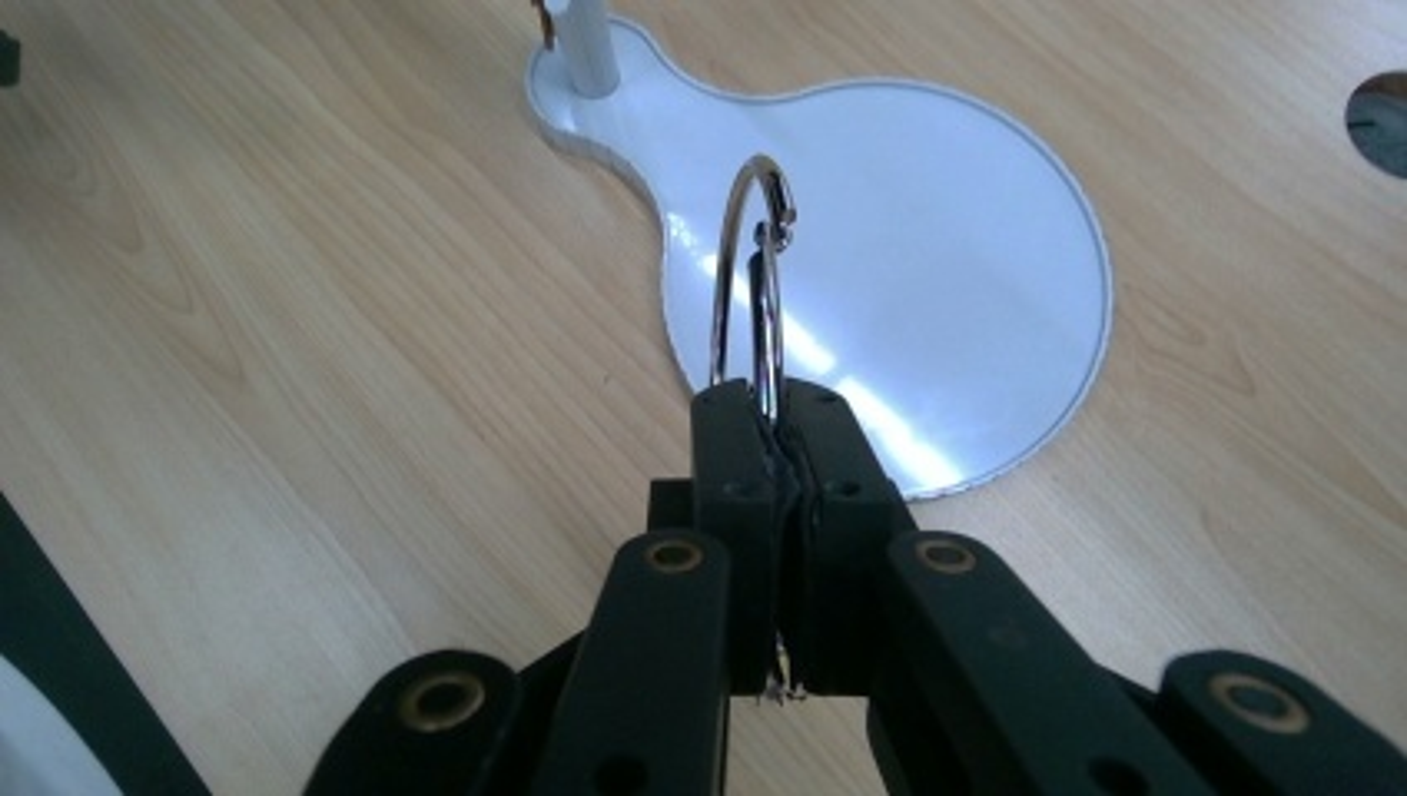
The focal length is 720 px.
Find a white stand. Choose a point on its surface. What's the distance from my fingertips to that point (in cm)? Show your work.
Where the fingertips would meet: pixel (759, 439), depth: about 11.2 cm
White stand: pixel (944, 260), depth: about 27.6 cm
Forward = object depth - fingertip depth = 27.6 - 11.2 = 16.4 cm
Right of the fingertips: about 8.4 cm
Down from the fingertips: about -5.9 cm
Total distance = sqrt(forward^2 + right^2 + down^2) = sqrt(16.4^2 + 8.4^2 + (-5.9)^2) = 19.3 cm
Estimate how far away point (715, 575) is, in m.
0.070
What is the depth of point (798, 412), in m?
0.108
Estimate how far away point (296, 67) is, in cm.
32.0
